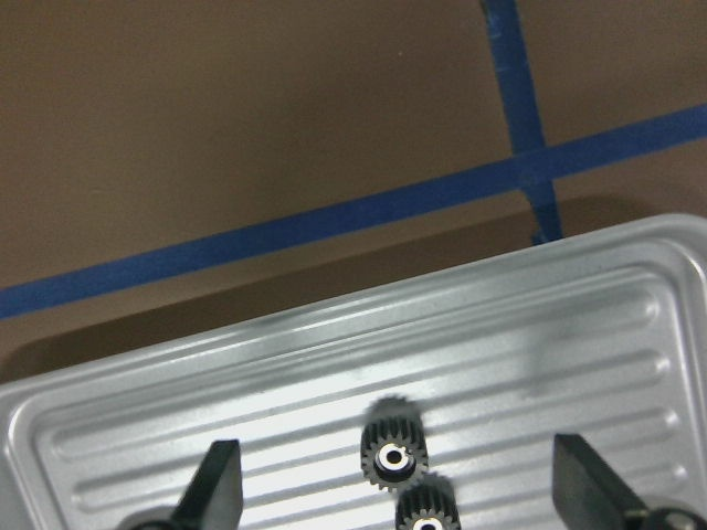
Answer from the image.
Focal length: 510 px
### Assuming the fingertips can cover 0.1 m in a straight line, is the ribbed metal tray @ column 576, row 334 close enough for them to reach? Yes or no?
Yes.

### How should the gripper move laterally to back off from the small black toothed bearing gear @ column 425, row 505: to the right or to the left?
Left.

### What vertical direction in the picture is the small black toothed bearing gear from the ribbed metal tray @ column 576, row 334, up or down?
Down.

